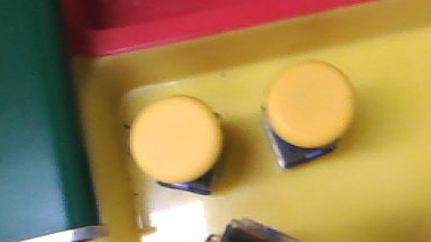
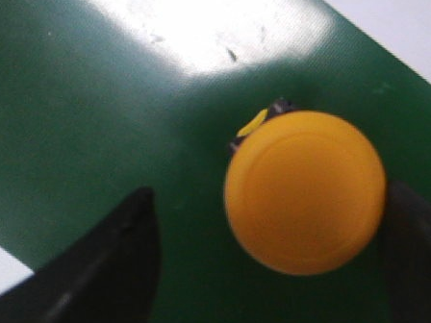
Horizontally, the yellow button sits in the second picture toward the right.
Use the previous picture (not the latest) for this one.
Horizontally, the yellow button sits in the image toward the right.
